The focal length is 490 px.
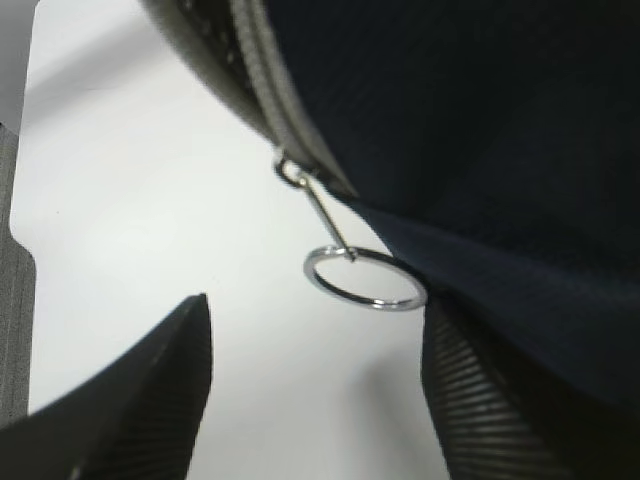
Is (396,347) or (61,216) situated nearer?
(396,347)

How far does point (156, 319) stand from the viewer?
236 mm

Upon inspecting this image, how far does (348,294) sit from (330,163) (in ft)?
0.430

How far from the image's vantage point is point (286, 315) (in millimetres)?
210

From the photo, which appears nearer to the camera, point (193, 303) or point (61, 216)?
point (193, 303)

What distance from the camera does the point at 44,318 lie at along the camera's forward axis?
266 mm

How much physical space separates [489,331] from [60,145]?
37.6cm

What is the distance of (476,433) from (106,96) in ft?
1.310

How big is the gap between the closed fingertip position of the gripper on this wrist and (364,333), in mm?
75

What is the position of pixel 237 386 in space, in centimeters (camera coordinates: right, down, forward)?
(-3.4, 6.7, 19.9)

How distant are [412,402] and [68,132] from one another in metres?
0.343

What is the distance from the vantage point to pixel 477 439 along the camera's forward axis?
85 mm

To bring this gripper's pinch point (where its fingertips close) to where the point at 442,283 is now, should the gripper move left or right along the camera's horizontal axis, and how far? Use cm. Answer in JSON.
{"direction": "right", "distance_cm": 2.8}

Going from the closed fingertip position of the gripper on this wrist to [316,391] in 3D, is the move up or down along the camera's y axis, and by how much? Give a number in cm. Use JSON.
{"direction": "down", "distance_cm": 3.9}

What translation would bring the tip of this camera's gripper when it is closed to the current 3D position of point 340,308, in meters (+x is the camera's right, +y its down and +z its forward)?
(0.009, 0.010, 0.081)

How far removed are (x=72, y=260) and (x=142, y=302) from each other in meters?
0.072

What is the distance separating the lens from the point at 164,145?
325 millimetres

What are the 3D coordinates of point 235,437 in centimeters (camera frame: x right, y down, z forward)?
(-3.3, 8.1, 18.6)

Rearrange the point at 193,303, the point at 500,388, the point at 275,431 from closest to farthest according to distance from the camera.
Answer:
the point at 500,388, the point at 193,303, the point at 275,431

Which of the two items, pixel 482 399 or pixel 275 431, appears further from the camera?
pixel 275 431

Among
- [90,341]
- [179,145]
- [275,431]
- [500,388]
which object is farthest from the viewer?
[179,145]

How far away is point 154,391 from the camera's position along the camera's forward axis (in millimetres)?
80

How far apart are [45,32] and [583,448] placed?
0.648 meters

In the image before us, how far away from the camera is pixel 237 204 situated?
0.264m

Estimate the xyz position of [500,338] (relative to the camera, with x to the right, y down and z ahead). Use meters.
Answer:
(0.033, 0.022, 0.093)

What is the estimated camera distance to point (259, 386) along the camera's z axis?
0.195 m

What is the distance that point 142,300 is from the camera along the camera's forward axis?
24.8 cm
